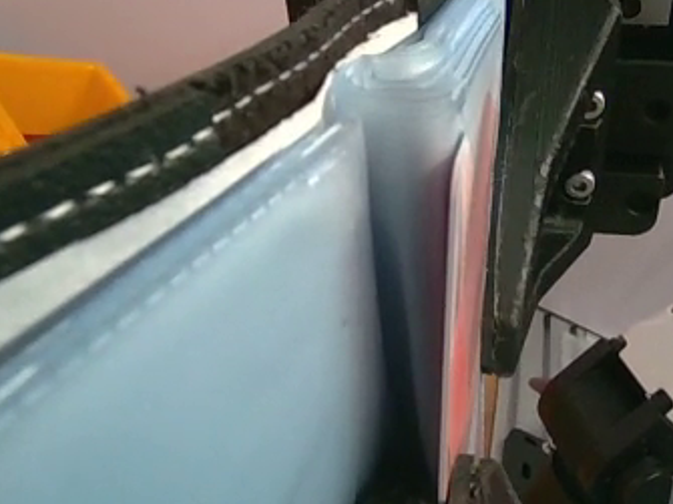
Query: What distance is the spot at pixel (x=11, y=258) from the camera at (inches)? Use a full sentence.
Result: Looking through the camera, the spot at pixel (x=11, y=258) is about 1.9 inches away.
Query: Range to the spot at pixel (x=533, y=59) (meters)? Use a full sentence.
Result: From where the picture was taken, the spot at pixel (x=533, y=59) is about 0.150 meters away.
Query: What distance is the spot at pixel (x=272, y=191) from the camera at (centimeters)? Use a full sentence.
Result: Measured from the camera, the spot at pixel (x=272, y=191) is 6.6 centimeters away.
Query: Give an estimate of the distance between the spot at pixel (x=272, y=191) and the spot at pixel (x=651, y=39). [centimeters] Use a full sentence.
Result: The distance from the spot at pixel (x=272, y=191) to the spot at pixel (x=651, y=39) is 14.7 centimeters.
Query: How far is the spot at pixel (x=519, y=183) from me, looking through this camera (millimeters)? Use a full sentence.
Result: Along the camera's viewing axis, the spot at pixel (x=519, y=183) is 137 millimeters out.
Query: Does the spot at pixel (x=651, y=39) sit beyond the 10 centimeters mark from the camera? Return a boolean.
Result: true
